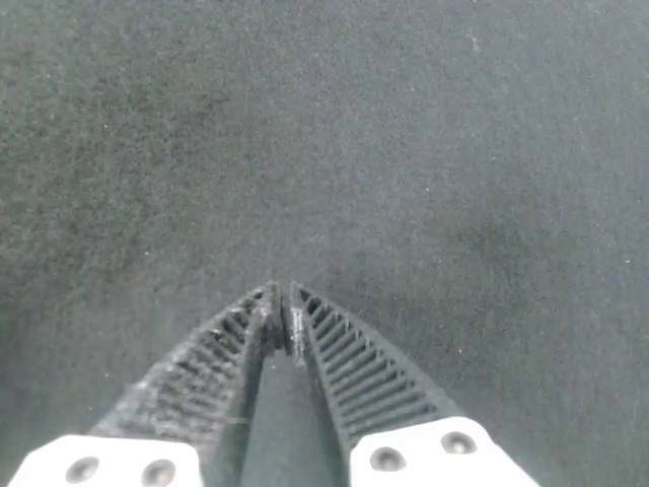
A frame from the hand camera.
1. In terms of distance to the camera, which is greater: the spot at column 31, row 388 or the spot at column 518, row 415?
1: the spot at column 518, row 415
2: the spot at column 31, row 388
1: the spot at column 518, row 415
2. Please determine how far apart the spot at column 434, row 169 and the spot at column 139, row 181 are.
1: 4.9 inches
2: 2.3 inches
1: 4.9 inches
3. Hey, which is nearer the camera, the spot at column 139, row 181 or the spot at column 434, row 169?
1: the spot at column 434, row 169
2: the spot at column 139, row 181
2: the spot at column 139, row 181
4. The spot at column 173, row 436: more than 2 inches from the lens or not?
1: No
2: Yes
2: Yes
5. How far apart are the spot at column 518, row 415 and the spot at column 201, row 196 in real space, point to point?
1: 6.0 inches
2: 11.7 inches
1: 6.0 inches
